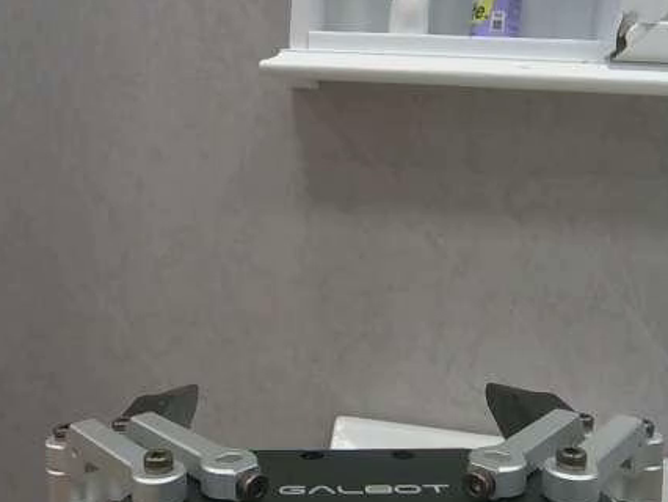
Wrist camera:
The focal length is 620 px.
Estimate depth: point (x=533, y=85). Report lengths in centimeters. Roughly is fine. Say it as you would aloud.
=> Fifty-two centimetres.
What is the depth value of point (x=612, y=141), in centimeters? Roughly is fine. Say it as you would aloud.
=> Sixty-two centimetres.
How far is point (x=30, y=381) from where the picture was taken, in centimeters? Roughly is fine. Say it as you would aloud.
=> Seventy-six centimetres.
